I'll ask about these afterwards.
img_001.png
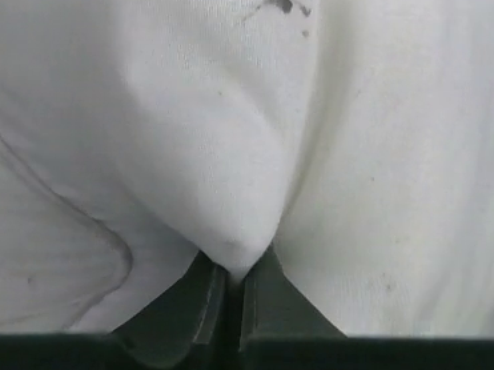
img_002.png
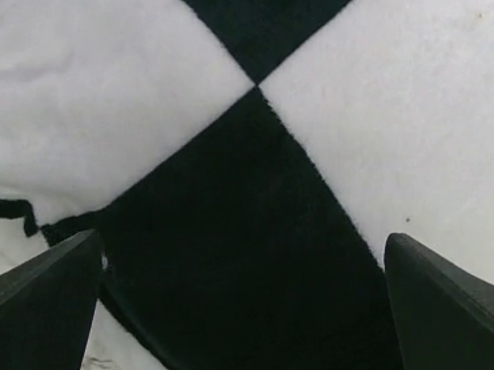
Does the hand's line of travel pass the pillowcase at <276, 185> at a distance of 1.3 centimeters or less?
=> no
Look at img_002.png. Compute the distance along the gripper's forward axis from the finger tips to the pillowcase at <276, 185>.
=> approximately 3.9 centimeters
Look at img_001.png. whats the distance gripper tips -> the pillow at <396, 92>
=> approximately 6.5 centimeters
